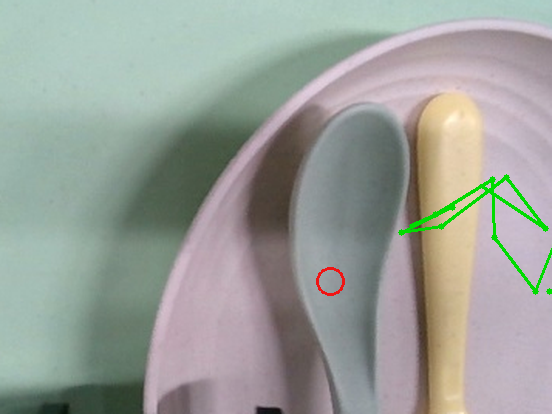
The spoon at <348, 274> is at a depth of 0.164 metres.
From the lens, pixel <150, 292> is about 0.161 metres away.
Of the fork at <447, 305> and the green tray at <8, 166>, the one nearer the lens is the green tray.
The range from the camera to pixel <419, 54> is 0.167 metres.
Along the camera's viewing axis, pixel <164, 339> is 0.145 metres out.
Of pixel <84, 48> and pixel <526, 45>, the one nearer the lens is pixel <84, 48>.
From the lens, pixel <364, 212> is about 0.162 metres away.
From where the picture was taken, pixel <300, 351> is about 0.178 metres away.
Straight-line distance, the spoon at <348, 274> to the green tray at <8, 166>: 0.092 metres.
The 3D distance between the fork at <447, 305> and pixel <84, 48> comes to 0.129 metres.
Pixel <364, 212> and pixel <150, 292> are 0.061 metres apart.
